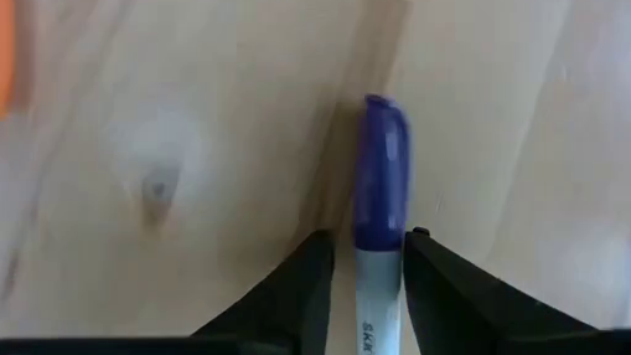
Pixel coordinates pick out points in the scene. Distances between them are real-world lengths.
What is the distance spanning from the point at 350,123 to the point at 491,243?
5.3 cm

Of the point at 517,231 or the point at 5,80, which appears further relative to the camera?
the point at 517,231

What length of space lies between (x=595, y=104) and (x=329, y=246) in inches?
3.42

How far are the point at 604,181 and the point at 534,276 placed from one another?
3.4cm

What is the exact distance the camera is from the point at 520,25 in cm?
10.7

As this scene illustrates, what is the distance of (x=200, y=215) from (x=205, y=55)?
0.04 metres

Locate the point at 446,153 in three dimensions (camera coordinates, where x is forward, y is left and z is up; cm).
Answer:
(10.8, -3.6, 0.7)

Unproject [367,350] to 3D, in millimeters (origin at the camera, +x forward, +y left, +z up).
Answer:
(101, -13, -44)

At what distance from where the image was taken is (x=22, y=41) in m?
0.10

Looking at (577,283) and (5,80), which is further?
(577,283)

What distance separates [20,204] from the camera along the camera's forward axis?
9.7cm

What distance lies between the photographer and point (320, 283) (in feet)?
0.26

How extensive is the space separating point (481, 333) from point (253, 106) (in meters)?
0.07

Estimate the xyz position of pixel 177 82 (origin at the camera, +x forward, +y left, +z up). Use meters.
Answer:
(0.099, 0.033, 0.023)

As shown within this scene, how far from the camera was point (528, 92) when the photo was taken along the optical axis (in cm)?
10.9

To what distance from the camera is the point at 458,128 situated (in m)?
0.11

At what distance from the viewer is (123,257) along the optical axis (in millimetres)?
101

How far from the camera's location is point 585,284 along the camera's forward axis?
11.6 centimetres

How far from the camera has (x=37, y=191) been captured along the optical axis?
0.10 metres

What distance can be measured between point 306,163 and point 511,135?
0.188 feet
